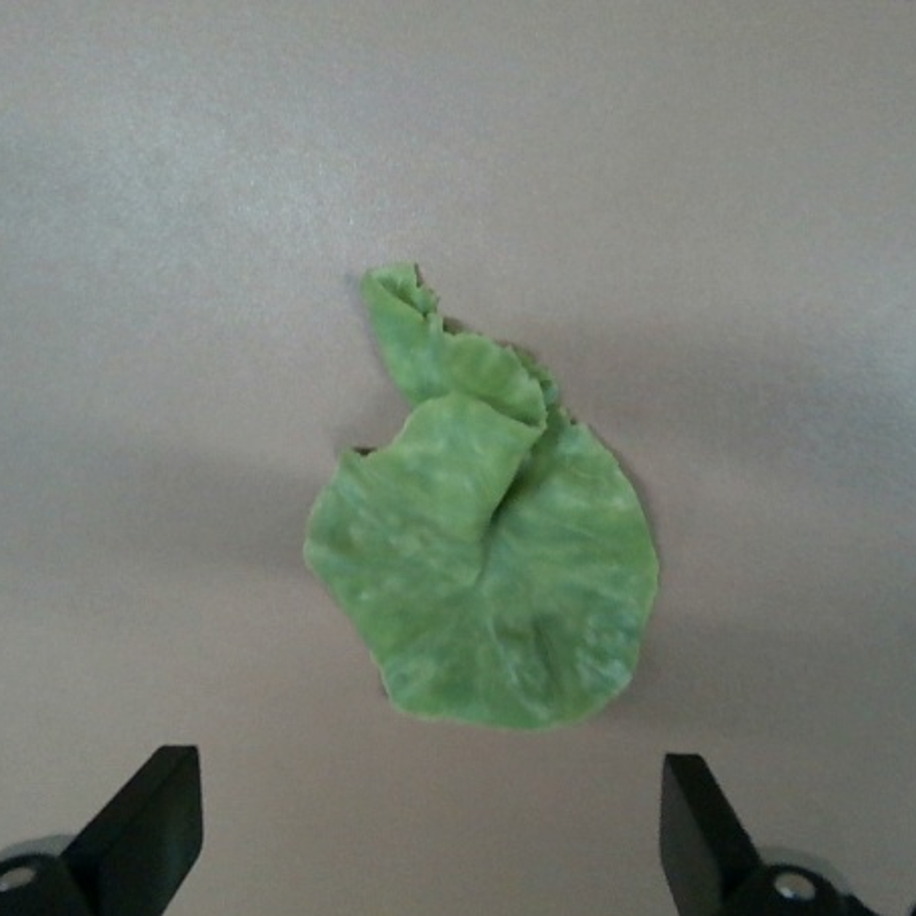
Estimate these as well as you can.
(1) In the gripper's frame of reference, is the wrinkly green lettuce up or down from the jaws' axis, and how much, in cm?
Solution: About 3.9 cm up.
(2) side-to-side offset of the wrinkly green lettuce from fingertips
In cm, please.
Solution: 1.0 cm right, roughly.
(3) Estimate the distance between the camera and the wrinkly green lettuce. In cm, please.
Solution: Roughly 24.6 cm.
